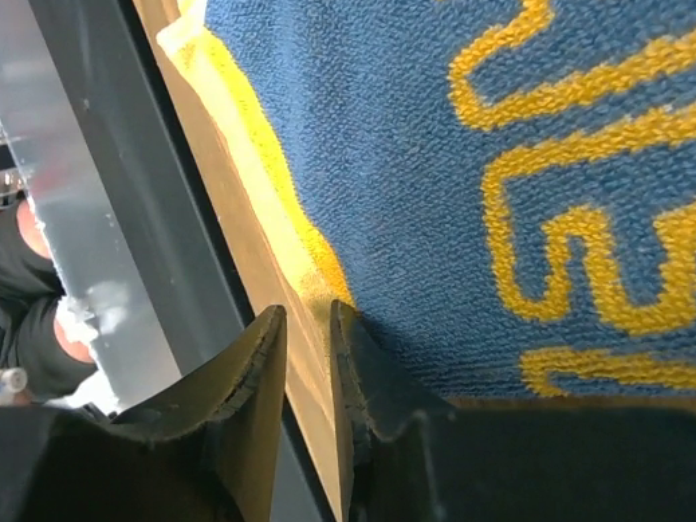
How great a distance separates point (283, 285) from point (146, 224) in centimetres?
13.5

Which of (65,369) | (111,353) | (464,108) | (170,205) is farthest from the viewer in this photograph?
(65,369)

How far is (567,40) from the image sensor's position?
72 mm

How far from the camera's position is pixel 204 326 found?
268 mm

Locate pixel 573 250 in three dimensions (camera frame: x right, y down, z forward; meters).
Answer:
(0.035, -0.002, 0.083)

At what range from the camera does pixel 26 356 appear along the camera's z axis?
3.009 ft

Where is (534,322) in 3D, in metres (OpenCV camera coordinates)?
(0.033, 0.011, 0.094)

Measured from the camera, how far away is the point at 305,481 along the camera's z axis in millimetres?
236

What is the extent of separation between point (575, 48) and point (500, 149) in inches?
0.76

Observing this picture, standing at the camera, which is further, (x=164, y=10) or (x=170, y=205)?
(x=170, y=205)

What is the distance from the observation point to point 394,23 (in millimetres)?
92

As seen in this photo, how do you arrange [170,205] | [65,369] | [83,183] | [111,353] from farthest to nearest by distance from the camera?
1. [65,369]
2. [111,353]
3. [83,183]
4. [170,205]

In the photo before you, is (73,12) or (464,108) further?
(73,12)

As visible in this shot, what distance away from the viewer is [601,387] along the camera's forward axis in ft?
0.295

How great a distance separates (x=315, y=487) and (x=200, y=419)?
179 millimetres

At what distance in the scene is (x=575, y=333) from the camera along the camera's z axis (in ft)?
0.292

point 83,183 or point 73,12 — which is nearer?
point 73,12

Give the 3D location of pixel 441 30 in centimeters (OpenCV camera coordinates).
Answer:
(1.5, -3.8, 8.6)

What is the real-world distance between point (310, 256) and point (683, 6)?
0.102m

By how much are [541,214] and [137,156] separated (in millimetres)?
221

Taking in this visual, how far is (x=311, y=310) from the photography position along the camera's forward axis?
16.1 cm

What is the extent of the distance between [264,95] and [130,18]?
11.7 cm

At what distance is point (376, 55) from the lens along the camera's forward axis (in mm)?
99
